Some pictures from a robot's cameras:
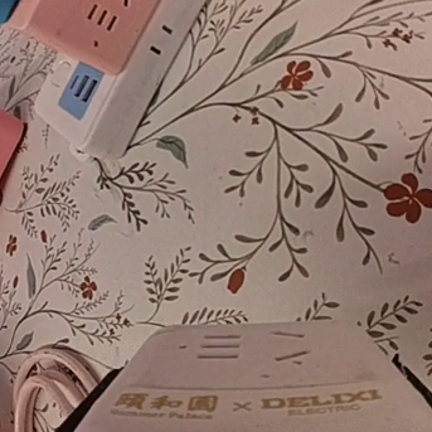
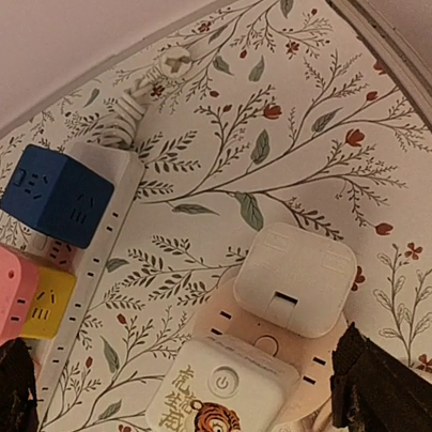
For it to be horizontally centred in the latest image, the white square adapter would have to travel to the left.
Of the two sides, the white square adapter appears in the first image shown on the right.
